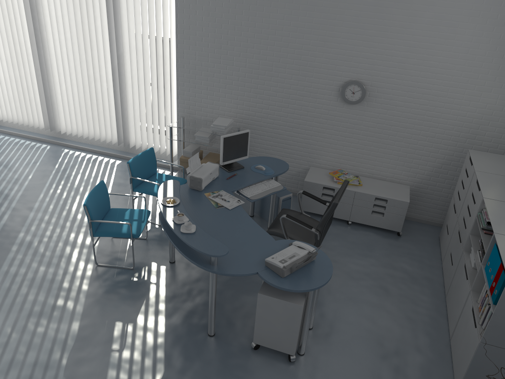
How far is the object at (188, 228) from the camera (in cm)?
346.9
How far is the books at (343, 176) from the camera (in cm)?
533.2
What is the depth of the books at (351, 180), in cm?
532.6
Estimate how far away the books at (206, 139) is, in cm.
568.6
